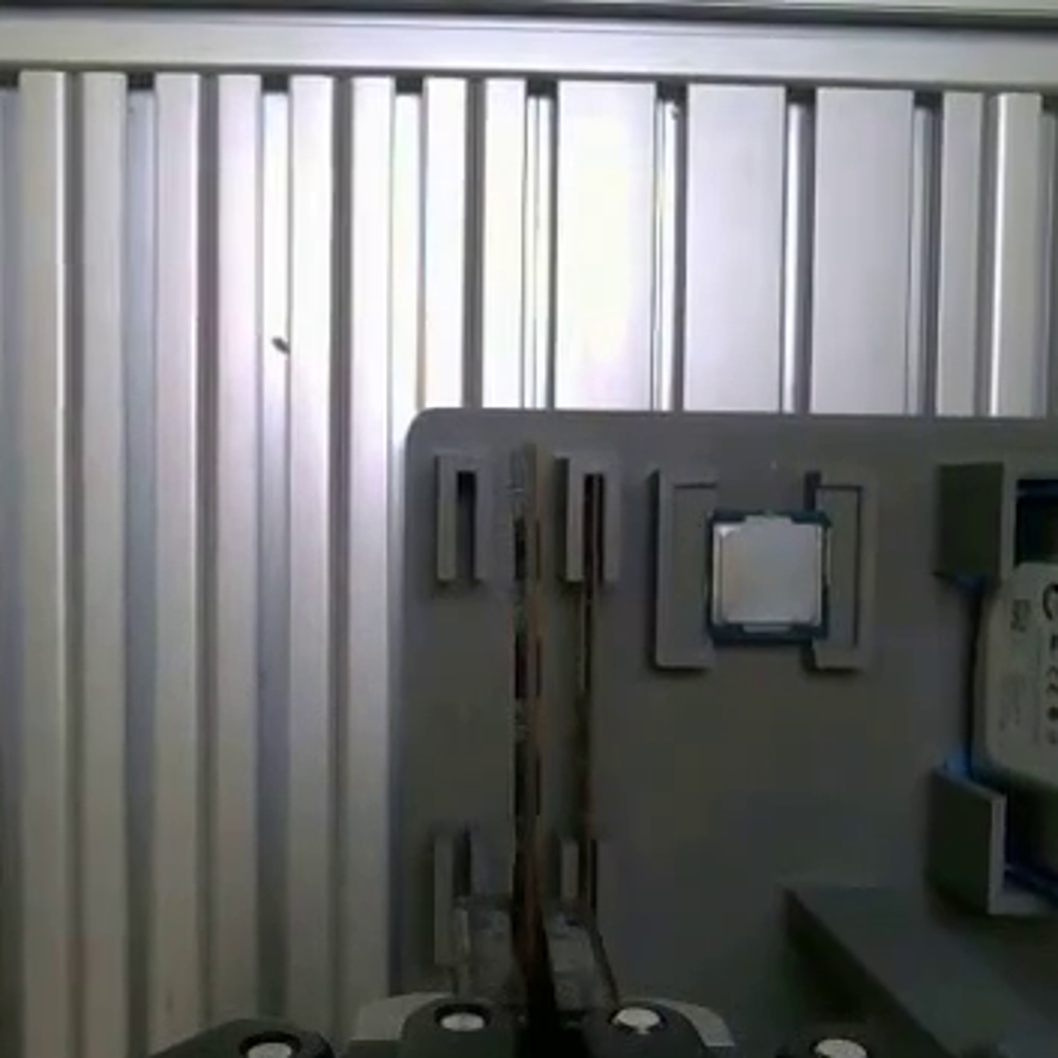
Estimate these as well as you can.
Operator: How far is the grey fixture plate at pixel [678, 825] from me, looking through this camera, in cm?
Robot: Approx. 35.6 centimeters.
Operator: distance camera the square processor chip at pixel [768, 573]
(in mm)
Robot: Approx. 342 millimeters.
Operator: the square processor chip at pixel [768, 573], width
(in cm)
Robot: Approx. 3.3 centimeters.
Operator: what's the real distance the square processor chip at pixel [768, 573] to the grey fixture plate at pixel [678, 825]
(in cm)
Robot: Approx. 8.0 centimeters.
